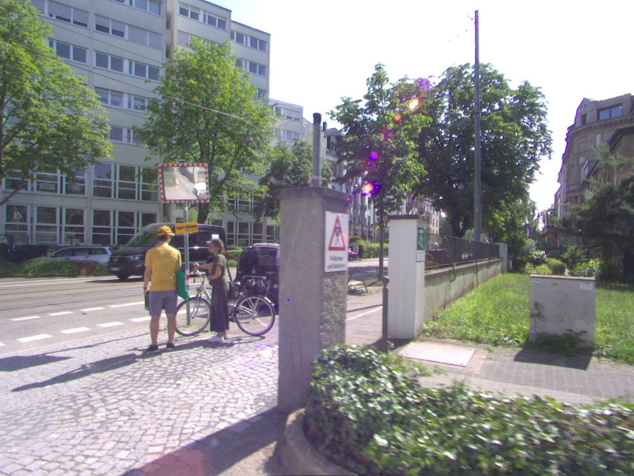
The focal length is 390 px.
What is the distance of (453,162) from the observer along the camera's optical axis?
1059 inches

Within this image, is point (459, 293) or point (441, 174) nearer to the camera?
point (459, 293)

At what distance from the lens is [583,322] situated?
540 cm

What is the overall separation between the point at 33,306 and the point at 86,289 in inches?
141

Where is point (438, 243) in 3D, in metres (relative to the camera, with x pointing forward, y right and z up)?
(8.29, 2.59, -0.12)

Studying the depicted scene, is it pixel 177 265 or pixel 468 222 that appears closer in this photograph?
pixel 177 265

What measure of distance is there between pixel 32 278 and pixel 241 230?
106 ft

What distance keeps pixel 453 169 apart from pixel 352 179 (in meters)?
13.0

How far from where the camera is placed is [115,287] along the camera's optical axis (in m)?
13.9

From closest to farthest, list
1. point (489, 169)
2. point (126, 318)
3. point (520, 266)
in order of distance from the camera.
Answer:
point (126, 318), point (520, 266), point (489, 169)

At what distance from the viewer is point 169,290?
18.5ft

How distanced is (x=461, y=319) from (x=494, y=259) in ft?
43.9

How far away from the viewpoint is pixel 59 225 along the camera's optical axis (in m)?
30.0

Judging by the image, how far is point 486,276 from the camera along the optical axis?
14.8 meters

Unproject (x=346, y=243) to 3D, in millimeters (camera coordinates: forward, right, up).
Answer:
(3726, 287, -52)

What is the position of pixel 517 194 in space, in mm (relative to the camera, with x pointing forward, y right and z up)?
(28597, 14682, 3067)

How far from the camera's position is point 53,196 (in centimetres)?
2969

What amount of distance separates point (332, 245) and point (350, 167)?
15.8 metres

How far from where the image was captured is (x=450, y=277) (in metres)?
8.62

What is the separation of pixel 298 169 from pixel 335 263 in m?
35.6

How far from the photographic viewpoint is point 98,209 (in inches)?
1241

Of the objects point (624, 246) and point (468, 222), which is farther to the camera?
point (468, 222)

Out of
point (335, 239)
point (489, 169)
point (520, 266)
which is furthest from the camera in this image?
point (489, 169)
